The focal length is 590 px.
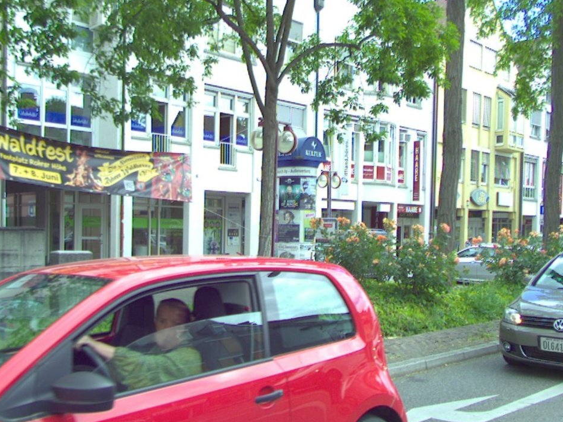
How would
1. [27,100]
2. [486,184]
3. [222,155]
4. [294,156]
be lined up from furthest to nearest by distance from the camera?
[486,184] → [222,155] → [294,156] → [27,100]

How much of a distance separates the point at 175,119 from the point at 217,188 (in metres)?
2.95

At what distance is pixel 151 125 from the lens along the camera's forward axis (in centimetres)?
2063

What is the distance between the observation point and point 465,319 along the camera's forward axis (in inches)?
406

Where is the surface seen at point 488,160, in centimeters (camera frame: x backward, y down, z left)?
(-3964, -295, -1232)

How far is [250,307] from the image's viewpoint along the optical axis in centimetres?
416

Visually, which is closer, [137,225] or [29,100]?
[29,100]

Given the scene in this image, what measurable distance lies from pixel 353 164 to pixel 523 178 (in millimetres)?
18695

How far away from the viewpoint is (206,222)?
25.9 meters

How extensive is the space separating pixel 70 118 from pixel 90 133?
3.27ft

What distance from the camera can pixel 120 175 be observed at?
698 cm

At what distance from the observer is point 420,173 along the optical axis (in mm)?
33046

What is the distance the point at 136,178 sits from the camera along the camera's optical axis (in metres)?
7.11

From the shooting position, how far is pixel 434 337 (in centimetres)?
889

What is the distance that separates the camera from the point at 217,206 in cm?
2637

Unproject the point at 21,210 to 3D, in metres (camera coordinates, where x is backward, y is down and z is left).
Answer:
(-28.12, -0.08, 13.00)

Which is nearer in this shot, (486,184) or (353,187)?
(353,187)

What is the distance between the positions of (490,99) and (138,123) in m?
26.4

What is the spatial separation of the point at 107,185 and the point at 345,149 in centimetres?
2227

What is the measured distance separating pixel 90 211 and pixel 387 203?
47.4ft

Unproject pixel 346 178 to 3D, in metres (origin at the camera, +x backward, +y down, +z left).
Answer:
(-28.29, -1.42, -2.82)

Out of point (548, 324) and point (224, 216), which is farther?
point (224, 216)

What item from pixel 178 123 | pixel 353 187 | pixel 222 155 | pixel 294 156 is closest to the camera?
pixel 294 156
